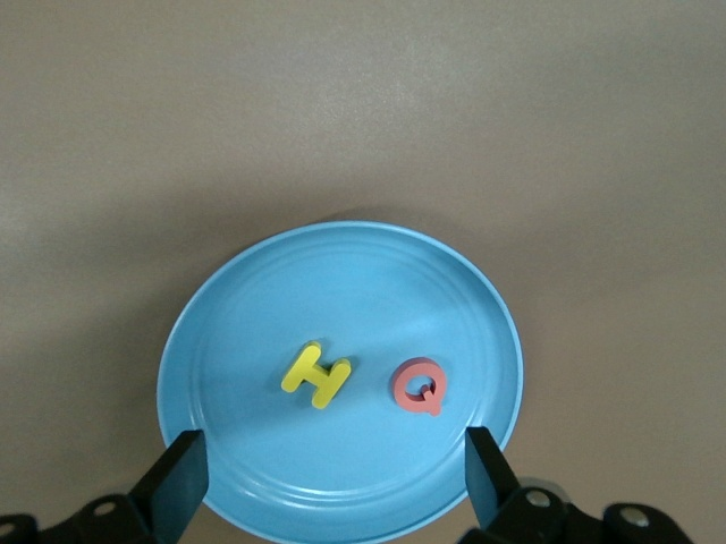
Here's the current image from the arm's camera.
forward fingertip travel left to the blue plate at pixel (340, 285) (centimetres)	8.2
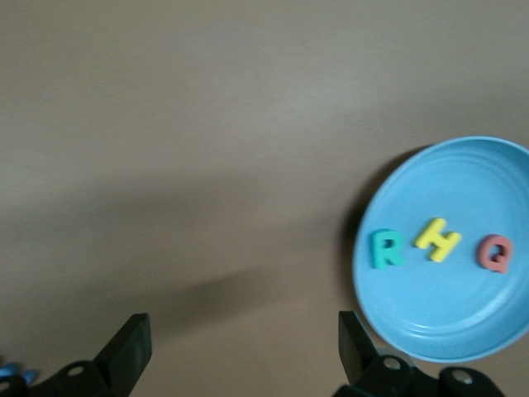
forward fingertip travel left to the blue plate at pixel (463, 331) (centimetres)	12.0
